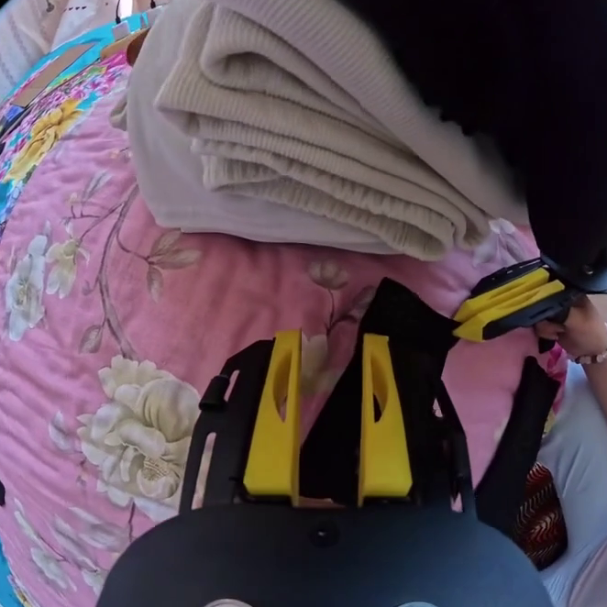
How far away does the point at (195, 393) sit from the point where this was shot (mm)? 267 mm
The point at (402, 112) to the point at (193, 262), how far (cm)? 26.9 cm
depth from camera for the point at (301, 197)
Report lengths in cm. 19.2 cm
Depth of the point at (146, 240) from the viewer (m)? 0.296 m
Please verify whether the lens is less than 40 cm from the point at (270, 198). Yes
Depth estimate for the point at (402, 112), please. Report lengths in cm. 9.6 cm
